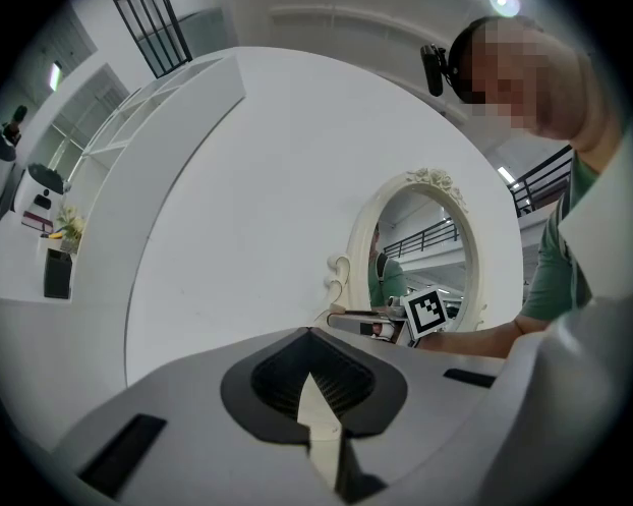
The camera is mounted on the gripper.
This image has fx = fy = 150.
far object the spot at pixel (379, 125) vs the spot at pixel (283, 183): The spot at pixel (379, 125).
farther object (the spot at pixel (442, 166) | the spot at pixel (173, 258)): The spot at pixel (442, 166).
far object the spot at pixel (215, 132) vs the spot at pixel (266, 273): The spot at pixel (215, 132).
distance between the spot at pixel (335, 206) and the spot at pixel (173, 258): 56 centimeters.
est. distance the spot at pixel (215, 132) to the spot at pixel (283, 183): 47 centimeters.
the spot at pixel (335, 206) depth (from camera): 45 centimeters.
